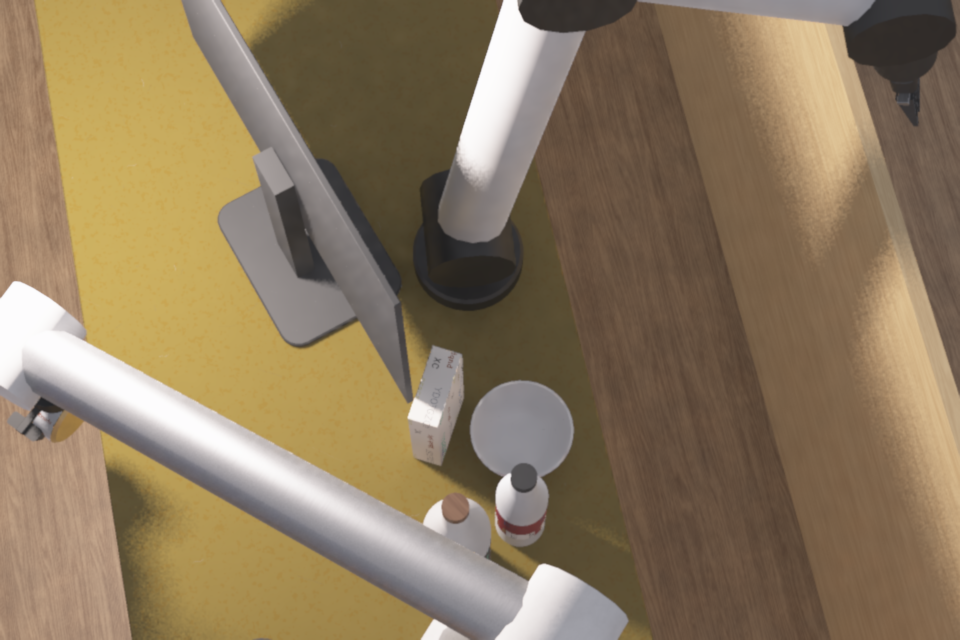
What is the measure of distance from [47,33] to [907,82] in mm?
1165

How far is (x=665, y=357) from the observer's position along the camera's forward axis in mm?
2931

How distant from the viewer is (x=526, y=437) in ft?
7.336

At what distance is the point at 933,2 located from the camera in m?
1.719

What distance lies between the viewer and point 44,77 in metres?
3.097

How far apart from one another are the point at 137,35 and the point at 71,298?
678 millimetres

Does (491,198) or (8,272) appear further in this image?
(8,272)

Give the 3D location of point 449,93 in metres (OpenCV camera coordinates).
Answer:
(-0.040, -0.300, 2.394)

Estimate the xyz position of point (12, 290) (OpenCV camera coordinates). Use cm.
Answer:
(-47.1, -3.0, 182.4)

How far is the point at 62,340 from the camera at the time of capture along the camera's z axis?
5.884 feet

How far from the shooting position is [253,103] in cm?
202.7

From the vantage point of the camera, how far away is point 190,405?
172.7 cm

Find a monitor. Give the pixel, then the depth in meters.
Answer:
[296, 208], 2.107 meters

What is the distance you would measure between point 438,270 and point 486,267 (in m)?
0.058

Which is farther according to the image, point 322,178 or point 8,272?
point 8,272

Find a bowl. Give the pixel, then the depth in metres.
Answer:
(521, 428), 2.240 metres

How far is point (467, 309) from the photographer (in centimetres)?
228.5

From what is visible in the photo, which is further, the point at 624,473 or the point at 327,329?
the point at 624,473

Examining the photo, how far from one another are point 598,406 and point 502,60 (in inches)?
48.23
